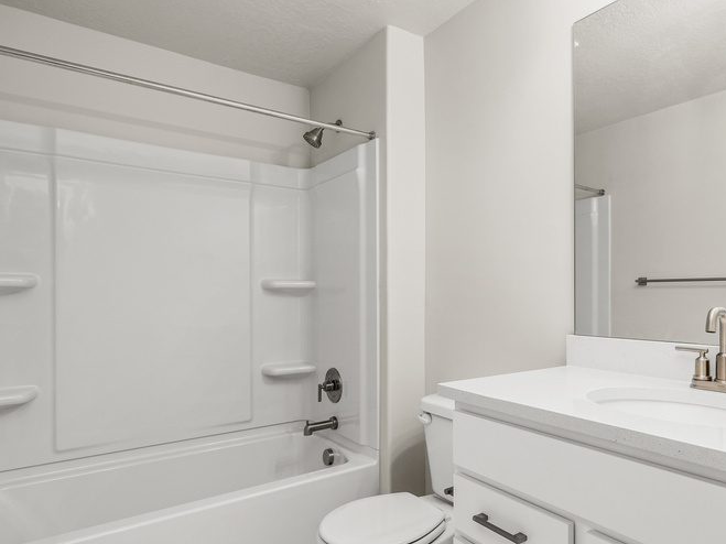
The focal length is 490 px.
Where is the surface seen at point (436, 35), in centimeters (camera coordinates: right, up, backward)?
(33, 101, -216)

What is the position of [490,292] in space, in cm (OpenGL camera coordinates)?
(49, -8, -180)

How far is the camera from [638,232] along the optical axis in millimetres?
1316

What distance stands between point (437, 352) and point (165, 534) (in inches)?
46.3

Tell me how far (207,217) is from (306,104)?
899 millimetres

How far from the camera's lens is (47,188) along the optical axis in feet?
7.47

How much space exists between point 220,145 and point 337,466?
5.54ft

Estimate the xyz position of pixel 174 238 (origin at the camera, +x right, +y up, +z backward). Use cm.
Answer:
(-85, 15, -248)

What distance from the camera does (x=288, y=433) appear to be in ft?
8.45

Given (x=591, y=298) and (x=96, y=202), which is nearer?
(x=591, y=298)

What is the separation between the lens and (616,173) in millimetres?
1381

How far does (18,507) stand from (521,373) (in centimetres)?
198

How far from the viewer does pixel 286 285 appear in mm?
2597

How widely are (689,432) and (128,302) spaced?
228cm

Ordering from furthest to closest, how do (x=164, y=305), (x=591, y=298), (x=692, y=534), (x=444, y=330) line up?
(x=164, y=305)
(x=444, y=330)
(x=591, y=298)
(x=692, y=534)

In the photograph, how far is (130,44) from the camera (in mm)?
2531

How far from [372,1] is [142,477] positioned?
2211mm

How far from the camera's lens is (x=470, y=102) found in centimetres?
193

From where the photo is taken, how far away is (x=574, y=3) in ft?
4.97

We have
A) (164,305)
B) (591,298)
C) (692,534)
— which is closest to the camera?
(692,534)

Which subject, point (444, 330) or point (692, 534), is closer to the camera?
point (692, 534)

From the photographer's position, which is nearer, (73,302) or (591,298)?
(591,298)

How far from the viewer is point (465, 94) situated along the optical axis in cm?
196
